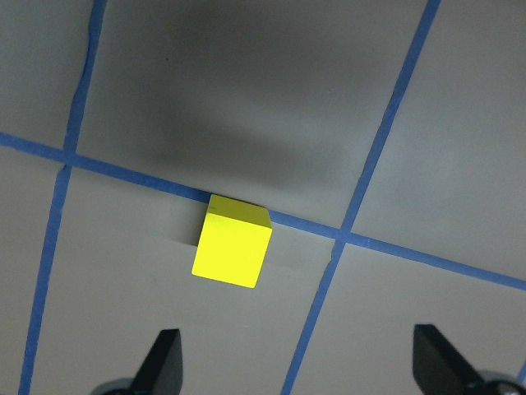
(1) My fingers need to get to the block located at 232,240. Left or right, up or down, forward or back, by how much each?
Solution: 3.7 cm to the left, 1.4 cm up and 11.7 cm forward.
